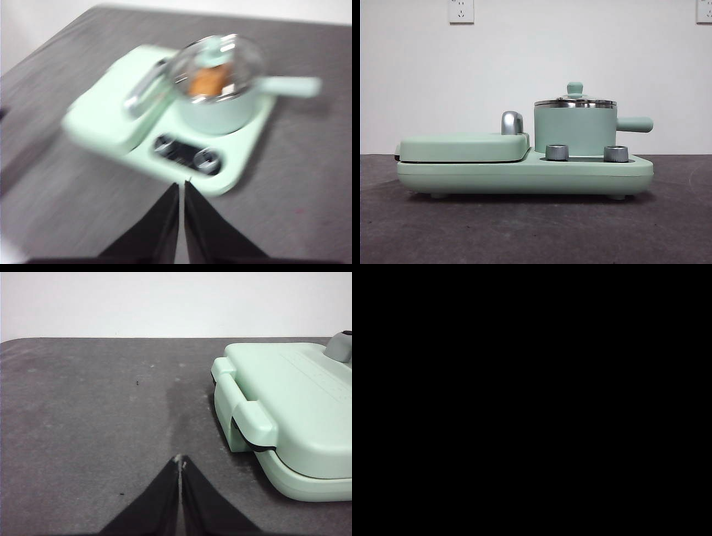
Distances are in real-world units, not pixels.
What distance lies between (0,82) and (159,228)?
35.71 inches

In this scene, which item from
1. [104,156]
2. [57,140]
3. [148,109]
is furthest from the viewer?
[57,140]

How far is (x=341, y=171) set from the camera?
407 mm

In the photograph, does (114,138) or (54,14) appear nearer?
(114,138)

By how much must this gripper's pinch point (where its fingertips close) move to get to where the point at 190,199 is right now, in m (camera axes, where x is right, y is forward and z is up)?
(0.003, -0.022, 0.002)

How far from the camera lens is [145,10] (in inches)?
35.79

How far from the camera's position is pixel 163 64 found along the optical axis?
1.532ft

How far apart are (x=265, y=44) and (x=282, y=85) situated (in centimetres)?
31.7

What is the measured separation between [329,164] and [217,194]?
0.201 meters

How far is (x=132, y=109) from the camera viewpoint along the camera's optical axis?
0.430 meters

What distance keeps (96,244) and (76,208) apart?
0.270 feet

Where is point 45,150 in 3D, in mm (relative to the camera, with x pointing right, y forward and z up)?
(-302, 557, -44)

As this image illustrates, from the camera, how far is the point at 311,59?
1.934 ft

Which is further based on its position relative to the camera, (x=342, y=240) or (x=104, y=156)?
(x=104, y=156)

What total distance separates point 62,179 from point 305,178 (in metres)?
0.451

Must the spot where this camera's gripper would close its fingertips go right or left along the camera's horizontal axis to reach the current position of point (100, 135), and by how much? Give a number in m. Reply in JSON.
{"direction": "left", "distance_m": 0.143}

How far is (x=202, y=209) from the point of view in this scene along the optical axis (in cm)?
9.3

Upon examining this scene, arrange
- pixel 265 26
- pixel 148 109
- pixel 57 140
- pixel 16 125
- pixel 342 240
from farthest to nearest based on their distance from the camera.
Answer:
1. pixel 265 26
2. pixel 16 125
3. pixel 57 140
4. pixel 148 109
5. pixel 342 240

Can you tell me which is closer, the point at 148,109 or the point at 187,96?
the point at 187,96

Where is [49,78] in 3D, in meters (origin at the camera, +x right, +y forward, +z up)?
(-0.387, 0.739, 0.157)

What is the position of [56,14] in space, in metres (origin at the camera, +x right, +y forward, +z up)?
(-0.531, 1.065, 0.502)

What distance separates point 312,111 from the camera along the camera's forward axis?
495 millimetres

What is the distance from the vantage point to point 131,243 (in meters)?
0.072

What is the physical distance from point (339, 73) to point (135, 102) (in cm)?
44.7

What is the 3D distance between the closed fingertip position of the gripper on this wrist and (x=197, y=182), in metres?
0.265

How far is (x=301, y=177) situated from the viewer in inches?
16.31

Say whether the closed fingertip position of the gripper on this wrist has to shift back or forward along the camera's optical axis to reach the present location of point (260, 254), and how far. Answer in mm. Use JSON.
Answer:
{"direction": "back", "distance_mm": 56}
